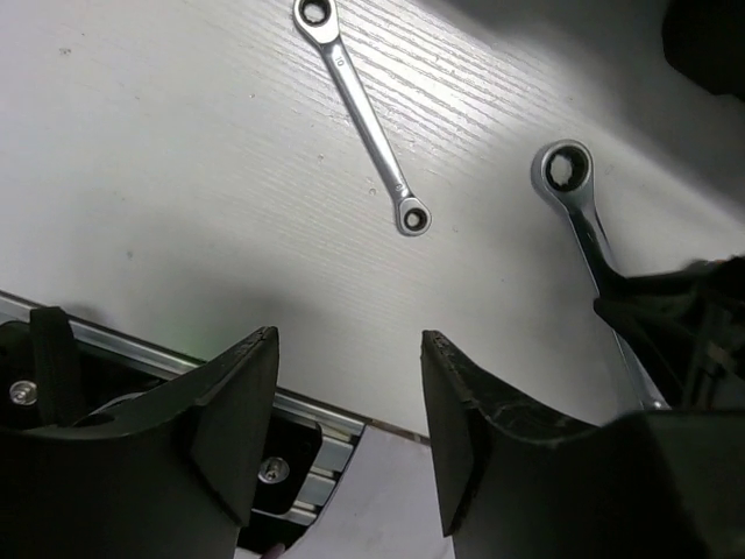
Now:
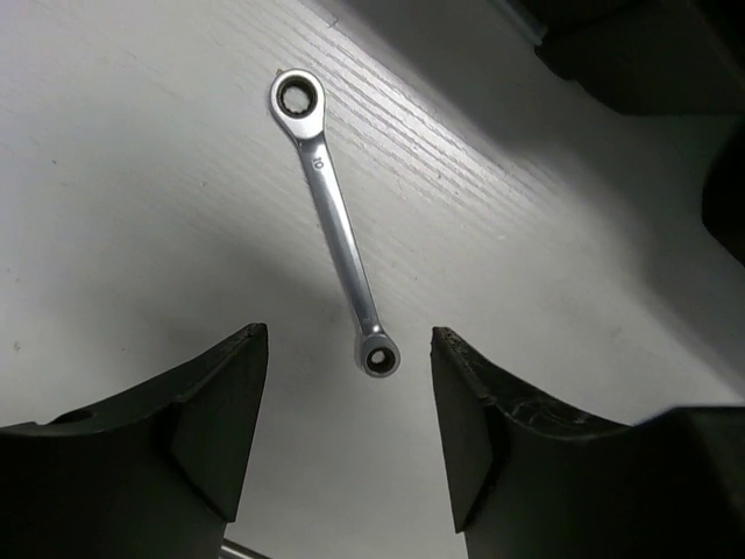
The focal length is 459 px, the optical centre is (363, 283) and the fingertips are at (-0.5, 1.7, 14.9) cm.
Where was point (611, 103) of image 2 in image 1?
out of view
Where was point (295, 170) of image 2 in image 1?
[321, 70]
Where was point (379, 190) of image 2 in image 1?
[390, 79]
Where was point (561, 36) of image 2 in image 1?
out of view
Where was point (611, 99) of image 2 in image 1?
out of view
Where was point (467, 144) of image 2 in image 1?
[455, 28]
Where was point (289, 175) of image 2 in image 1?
[317, 75]
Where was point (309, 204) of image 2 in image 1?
[336, 97]
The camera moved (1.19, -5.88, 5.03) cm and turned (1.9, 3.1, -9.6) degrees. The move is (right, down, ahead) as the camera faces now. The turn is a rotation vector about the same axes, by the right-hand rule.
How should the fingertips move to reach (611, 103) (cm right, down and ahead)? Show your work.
Same point in image 1: out of view, so can't triangulate
Depth: about 18.0 cm
Right of the camera: about 9.9 cm
Down from the camera: about -7.2 cm
Offset = (right, down, depth) - fingertips = (9.9, -7.2, 18.0) - (-0.5, 1.7, 14.9) = (10.4, -8.9, 3.1) cm
Between the fingers? no
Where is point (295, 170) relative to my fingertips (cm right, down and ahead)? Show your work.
Same point in image 1: (321, 70)
Lens distortion: small
Without the rotation = (321, 70) rotated by (-1.9, -3.1, 9.6) degrees = (331, 81)
Shift in y = 81 - 170 = -89 px
Pixels from centre = 81 - 283 = -202 px
Depth = (focal length * move down - pixels from centre * move ahead) / shift = (459 * (-5.88) - (-202) * 5.03) / (-89) = (-2698.92 - (-1016.06)) / (-89) = -1682.86 / (-89) = 18.9 cm
Right of the camera = (x - centre x) * depth / focal length = (295 - 363) * 18.9 / 459 = -2.8 cm
Down from the camera = (y - centre y) * depth / focal length = (170 - 283) * 18.9 / 459 = -4.7 cm
Offset = (right, down, depth) - fingertips = (-2.8, -4.7, 18.9) - (-0.5, 1.7, 14.9) = (-2.3, -6.4, 4.0) cm
Between the fingers? no
